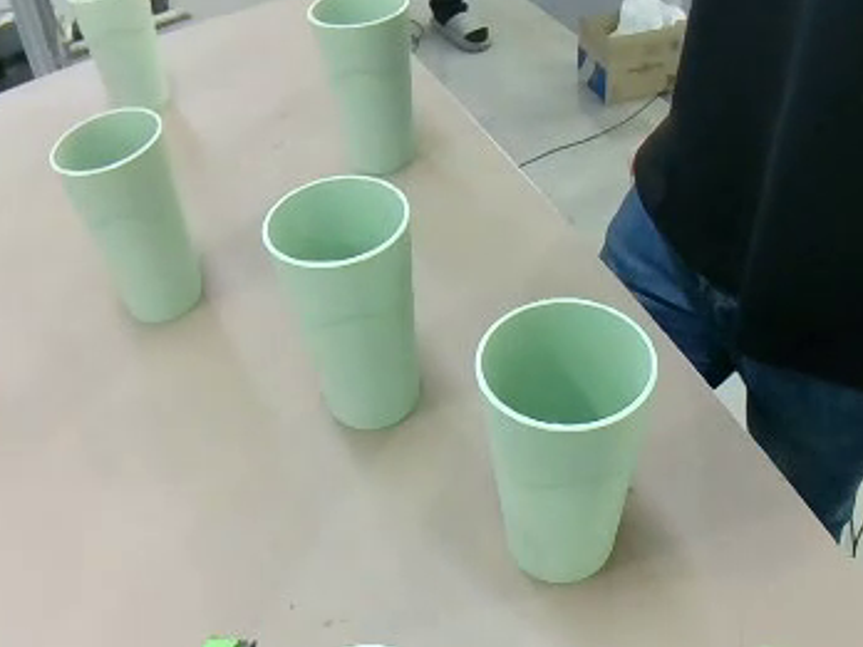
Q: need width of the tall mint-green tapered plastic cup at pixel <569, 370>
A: It's about 2.9 in across.
